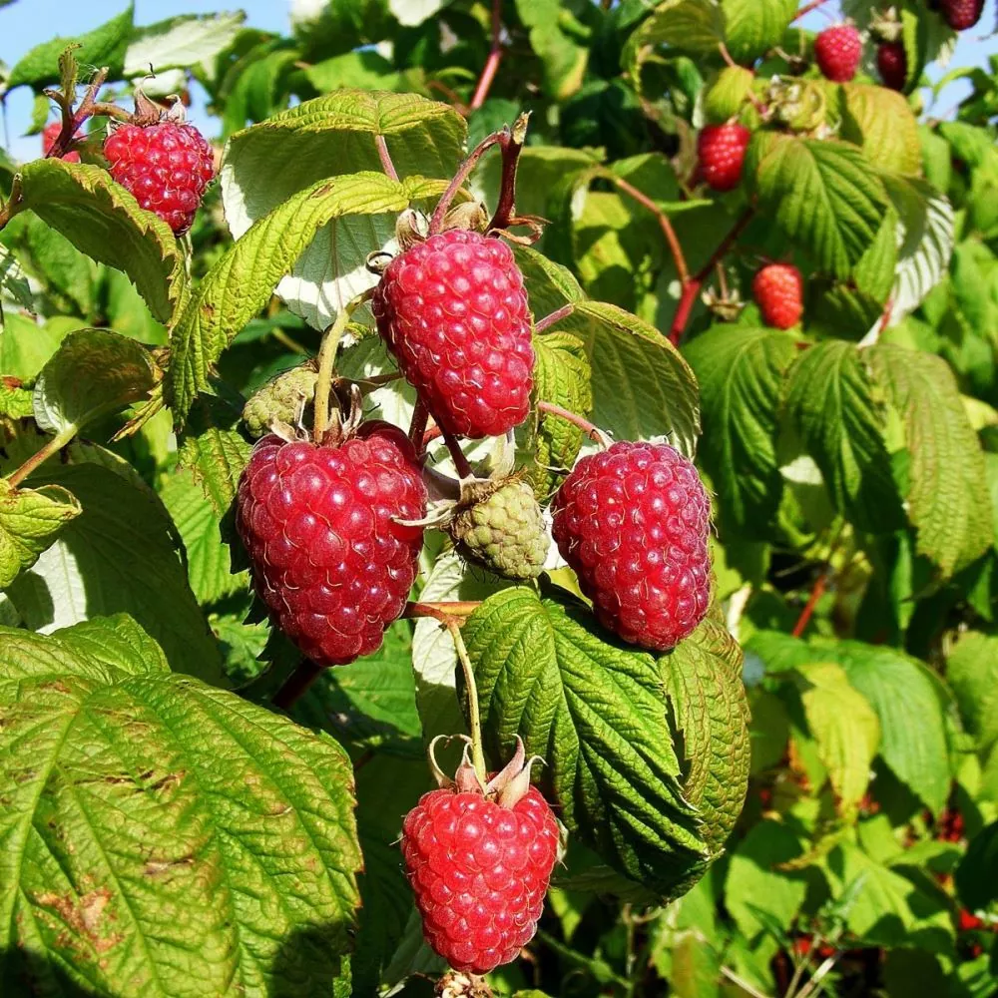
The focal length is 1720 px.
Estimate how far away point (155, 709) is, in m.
0.183
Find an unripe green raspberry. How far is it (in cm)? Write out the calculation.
Position in the image: (502, 530)
Opposite edges: (472, 492), (539, 574)
Span in the image = sqrt((539 - 472)^2 + (574 - 492)^2) = 106 px
Actual span ≈ 1.2 cm
Depth = focal length * actual span / span in the image = 1720 * 1.2 / 106 = 19.5 cm
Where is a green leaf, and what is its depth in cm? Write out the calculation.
Position in the image: (589, 731)
Opposite edges: (496, 596), (688, 880)
Span in the image = sqrt((688 - 496)^2 + (880 - 596)^2) = 343 px
Actual span ≈ 3.9 cm
Depth = focal length * actual span / span in the image = 1720 * 3.9 / 343 = 19.6 cm
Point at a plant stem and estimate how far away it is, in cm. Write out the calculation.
Position in the image: (472, 705)
Opposite edges: (452, 621), (484, 784)
Span in the image = sqrt((484 - 452)^2 + (784 - 621)^2) = 166 px
Actual span ≈ 1.9 cm
Depth = focal length * actual span / span in the image = 1720 * 1.9 / 166 = 19.7 cm
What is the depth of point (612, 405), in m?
0.238
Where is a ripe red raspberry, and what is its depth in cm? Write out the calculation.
Position in the image: (333, 536)
Opposite edges: (329, 664), (335, 446)
Span in the image = sqrt((335 - 329)^2 + (664 - 446)^2) = 218 px
Actual span ≈ 2.4 cm
Depth = focal length * actual span / span in the image = 1720 * 2.4 / 218 = 18.9 cm
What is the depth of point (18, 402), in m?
0.234
